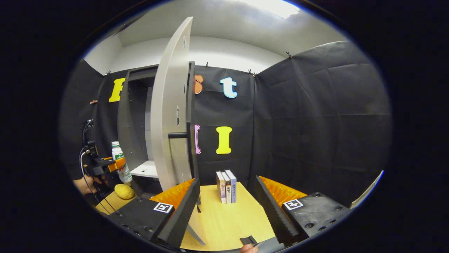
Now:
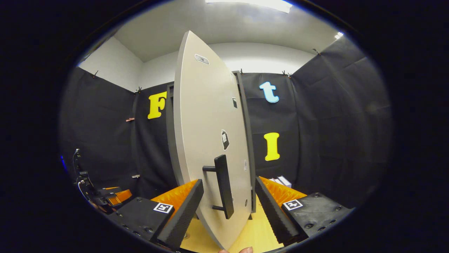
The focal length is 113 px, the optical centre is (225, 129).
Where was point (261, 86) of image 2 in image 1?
[221, 81]
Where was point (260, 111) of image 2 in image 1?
[216, 104]
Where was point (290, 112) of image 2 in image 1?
[247, 109]
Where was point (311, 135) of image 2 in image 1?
[265, 133]
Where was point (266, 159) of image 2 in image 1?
[217, 152]
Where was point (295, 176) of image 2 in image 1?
[248, 173]
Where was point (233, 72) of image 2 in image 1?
[189, 62]
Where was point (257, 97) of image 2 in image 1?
[215, 91]
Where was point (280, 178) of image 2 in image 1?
[227, 172]
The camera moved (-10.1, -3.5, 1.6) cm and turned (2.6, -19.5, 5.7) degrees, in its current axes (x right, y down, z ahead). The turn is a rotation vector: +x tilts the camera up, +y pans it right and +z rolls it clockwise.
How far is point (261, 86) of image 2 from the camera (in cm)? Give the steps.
Same point in image 1: (221, 81)
Lens distortion: too large to triangulate
Estimated depth ≈ 111.8 cm
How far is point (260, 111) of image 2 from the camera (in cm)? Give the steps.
Same point in image 1: (216, 104)
Lens distortion: small
With the camera's turn undone = (216, 104) rotated by (-2.6, 19.5, -5.7) degrees = (253, 108)
Parallax in x = 253 − 260 = -7 px, too small to triangulate
Estimated depth ≈ 109.2 cm
